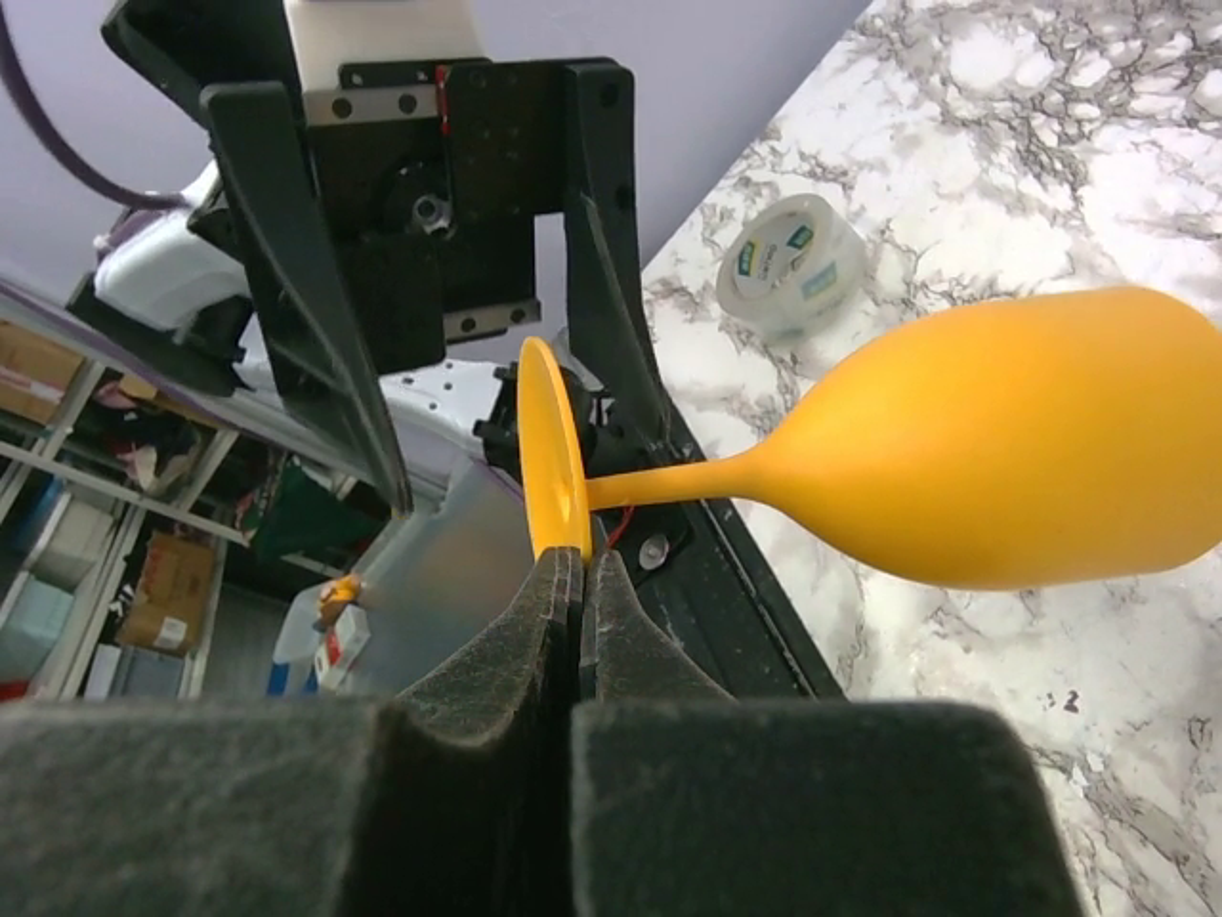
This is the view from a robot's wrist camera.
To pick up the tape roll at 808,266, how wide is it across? I'd put it at 102 millimetres.
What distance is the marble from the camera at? That's 495 millimetres.
